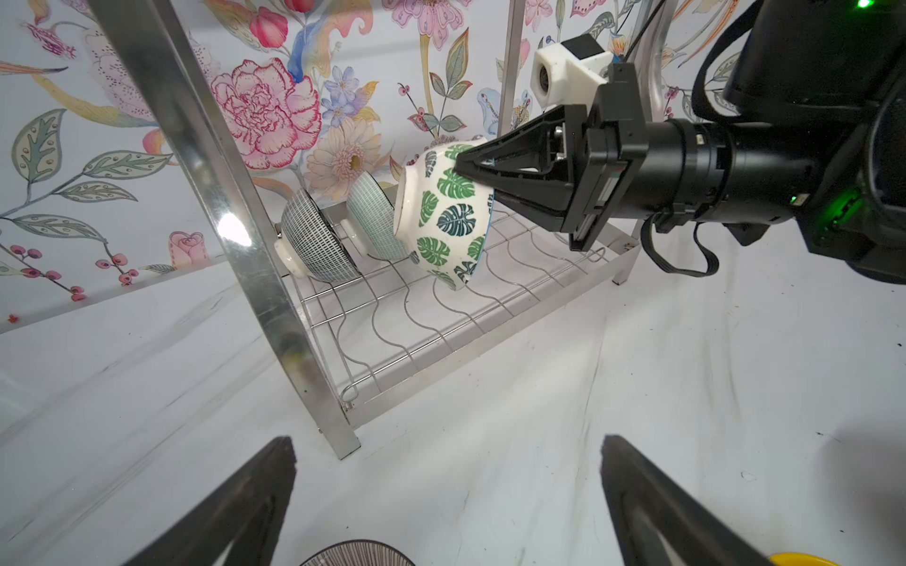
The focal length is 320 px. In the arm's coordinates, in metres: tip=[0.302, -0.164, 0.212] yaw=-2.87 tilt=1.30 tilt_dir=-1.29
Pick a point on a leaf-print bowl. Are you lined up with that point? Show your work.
Leaf-print bowl: pixel (441, 215)
Where the gripper would land, going straight down: below the picture
Error right in the picture ~ -0.003 m
Error up in the picture ~ 0.154 m
Picture right, in the arm's axes = (cos(yaw), sin(yaw)) = (cos(-2.87), sin(-2.87)) = (-0.963, -0.268)
Picture up, in the arm's axes = (-sin(yaw), cos(yaw)) = (0.268, -0.963)
Move = error right * picture right + error up * picture up = -0.003 * (-0.963, -0.268) + 0.154 * (0.268, -0.963) = (0.044, -0.147) m
Target = tip + move = (0.302, -0.164) + (0.044, -0.147) = (0.346, -0.311) m
Length of the move = sqrt(0.044**2 + (-0.147)**2) = 0.153 m
Lined up (within 0.02 m)? 0.153 >= 0.02, so no
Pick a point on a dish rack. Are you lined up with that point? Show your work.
Dish rack: pixel (394, 328)
Where the gripper would land, going straight down: below the picture
Error right in the picture ~ -0.067 m
Error up in the picture ~ 0.208 m
Picture right, in the arm's axes = (cos(yaw), sin(yaw)) = (cos(-2.87), sin(-2.87)) = (-0.963, -0.268)
Picture up, in the arm's axes = (-sin(yaw), cos(yaw)) = (0.268, -0.963)
Move = error right * picture right + error up * picture up = -0.067 * (-0.963, -0.268) + 0.208 * (0.268, -0.963) = (0.120, -0.182) m
Target = tip + move = (0.302, -0.164) + (0.120, -0.182) = (0.422, -0.346) m
Length of the move = sqrt(0.120**2 + (-0.182)**2) = 0.218 m
Lined up (within 0.02 m)? 0.218 >= 0.02, so no
